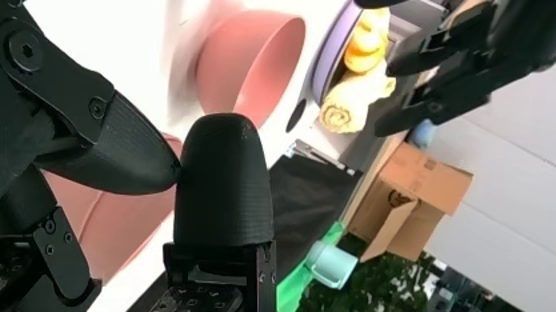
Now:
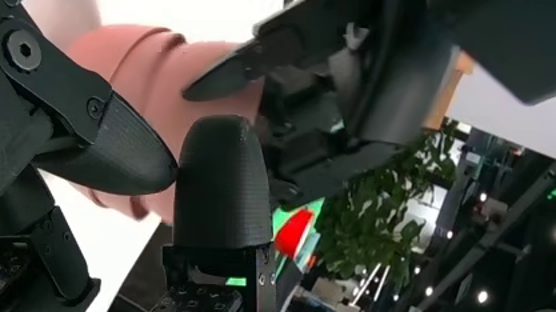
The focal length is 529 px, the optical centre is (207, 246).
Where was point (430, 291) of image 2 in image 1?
out of view
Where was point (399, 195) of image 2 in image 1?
out of view
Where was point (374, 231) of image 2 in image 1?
out of view
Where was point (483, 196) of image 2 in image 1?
out of view
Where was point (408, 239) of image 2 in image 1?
out of view
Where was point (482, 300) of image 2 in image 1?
out of view
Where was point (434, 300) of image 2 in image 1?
out of view
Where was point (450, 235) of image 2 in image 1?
out of view
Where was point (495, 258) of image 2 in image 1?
out of view
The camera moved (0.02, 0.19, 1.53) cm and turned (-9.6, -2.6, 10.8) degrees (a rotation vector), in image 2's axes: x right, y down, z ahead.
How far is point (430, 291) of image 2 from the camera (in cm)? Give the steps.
Same point in image 1: out of view, so can't triangulate
Depth ~ 506.6 cm
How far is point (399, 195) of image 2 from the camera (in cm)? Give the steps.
Same point in image 1: out of view, so can't triangulate
Depth ~ 393.3 cm
